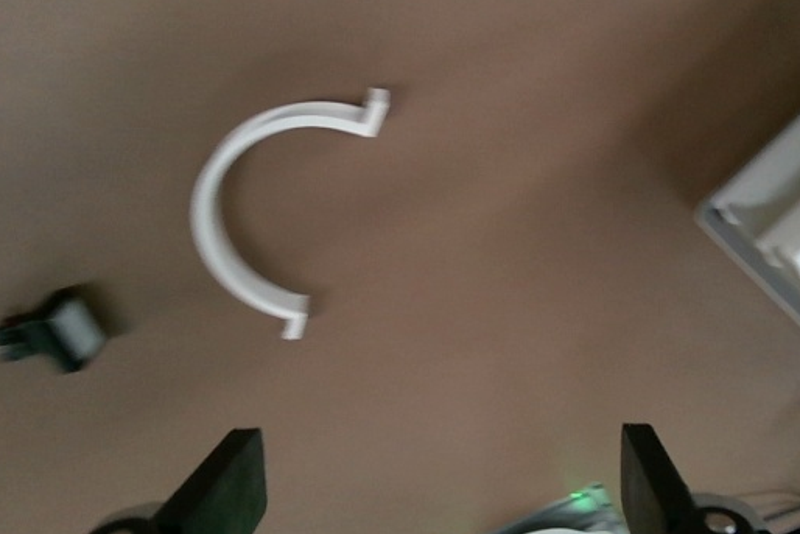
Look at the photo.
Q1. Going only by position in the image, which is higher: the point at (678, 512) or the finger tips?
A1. the finger tips

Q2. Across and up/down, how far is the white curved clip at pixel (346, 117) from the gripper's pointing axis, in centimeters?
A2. left by 8 cm, up by 10 cm

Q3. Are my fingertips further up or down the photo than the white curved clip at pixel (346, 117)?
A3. down

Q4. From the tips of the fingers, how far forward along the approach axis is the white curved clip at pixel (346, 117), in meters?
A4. 0.23 m

